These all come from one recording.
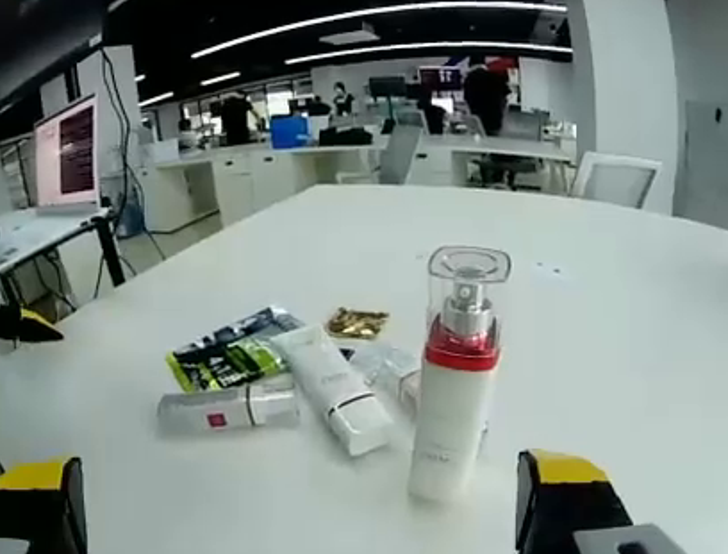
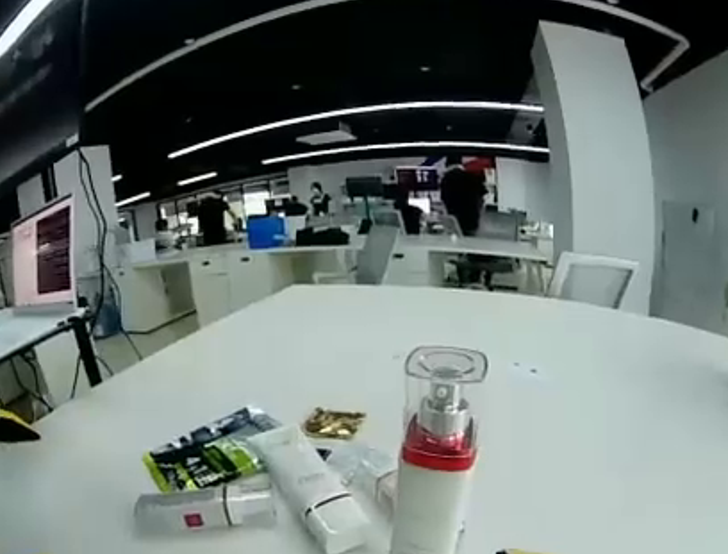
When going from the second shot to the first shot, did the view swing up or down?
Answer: down
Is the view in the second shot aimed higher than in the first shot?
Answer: yes
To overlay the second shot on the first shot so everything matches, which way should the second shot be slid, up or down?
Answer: up
